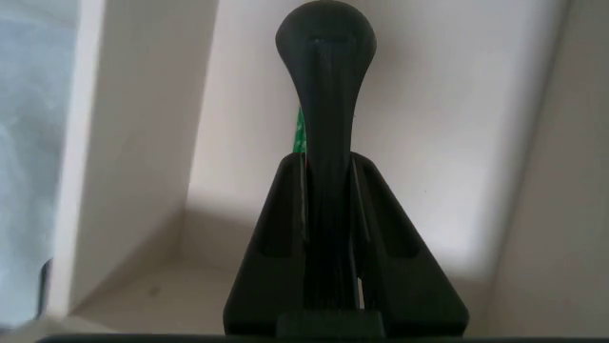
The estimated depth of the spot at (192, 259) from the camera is 0.36 metres.
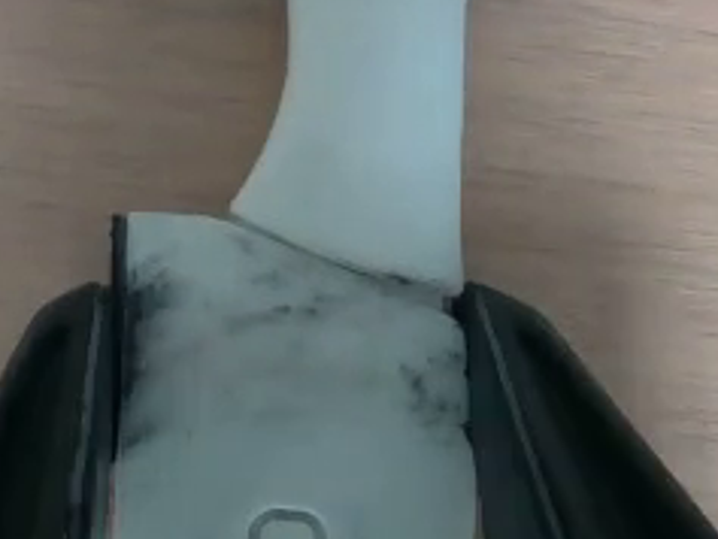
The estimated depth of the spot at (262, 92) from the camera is 0.15 metres.
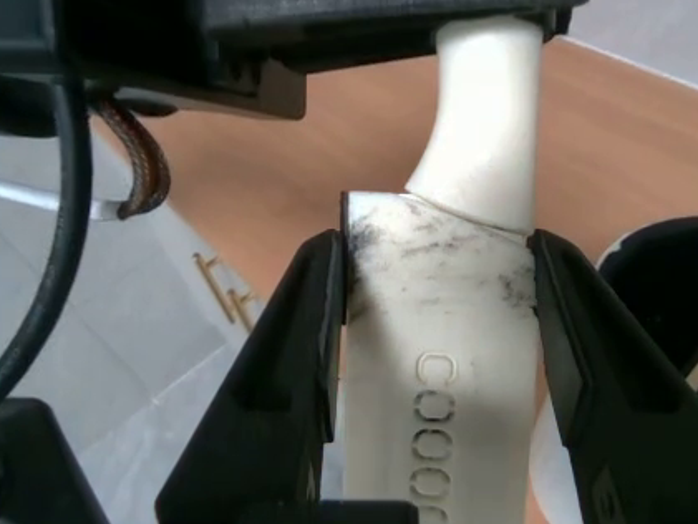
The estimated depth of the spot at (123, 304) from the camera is 1.15 metres.
